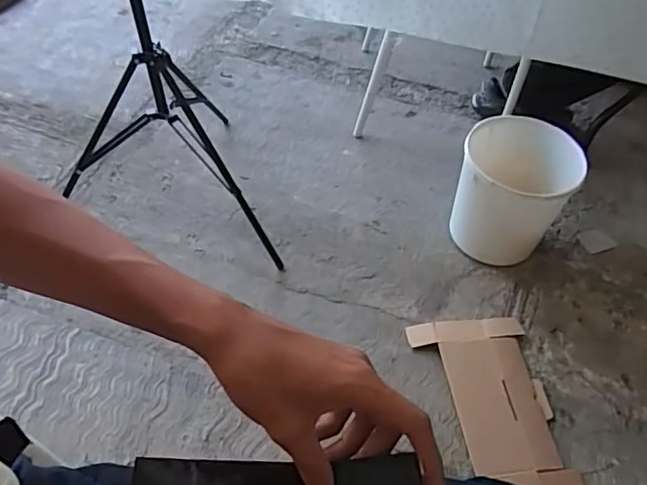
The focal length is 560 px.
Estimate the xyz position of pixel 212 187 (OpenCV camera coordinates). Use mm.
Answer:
(-266, -131, 1345)

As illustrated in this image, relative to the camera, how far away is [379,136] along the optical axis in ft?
5.07

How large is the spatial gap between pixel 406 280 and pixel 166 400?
544 mm

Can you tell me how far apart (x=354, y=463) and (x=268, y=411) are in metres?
0.07

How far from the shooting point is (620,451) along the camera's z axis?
3.297 feet

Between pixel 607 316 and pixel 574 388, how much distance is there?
203 mm

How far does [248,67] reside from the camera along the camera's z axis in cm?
172.2

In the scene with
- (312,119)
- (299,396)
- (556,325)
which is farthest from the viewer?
(312,119)

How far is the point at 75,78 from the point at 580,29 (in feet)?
4.29

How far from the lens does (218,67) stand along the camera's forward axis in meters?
1.71

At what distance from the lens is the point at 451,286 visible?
121.4cm

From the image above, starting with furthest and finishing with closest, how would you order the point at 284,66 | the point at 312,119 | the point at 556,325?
the point at 284,66 > the point at 312,119 > the point at 556,325

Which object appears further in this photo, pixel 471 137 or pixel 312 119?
pixel 312 119

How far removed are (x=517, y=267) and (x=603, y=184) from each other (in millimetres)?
418

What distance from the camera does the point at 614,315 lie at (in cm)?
119.4

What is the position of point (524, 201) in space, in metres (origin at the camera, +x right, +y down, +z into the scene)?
(0.393, -0.081, 1.101)

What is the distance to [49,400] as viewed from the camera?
101.8 centimetres

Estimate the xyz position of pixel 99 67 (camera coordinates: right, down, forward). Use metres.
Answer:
(-0.670, -0.524, 1.685)

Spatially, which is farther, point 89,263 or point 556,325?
point 556,325

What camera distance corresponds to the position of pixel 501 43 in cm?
102.8

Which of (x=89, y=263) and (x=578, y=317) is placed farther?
(x=578, y=317)

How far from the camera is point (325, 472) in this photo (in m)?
0.38

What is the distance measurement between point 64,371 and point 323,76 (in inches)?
43.37
